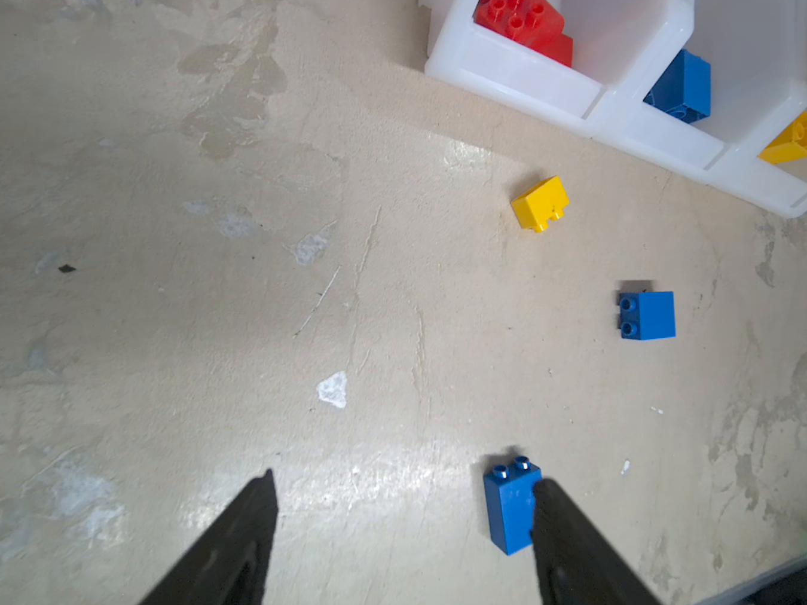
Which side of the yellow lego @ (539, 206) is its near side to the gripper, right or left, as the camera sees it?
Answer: left
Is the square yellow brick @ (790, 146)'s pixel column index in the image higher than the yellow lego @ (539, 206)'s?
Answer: yes
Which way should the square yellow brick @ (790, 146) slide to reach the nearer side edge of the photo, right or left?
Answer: right
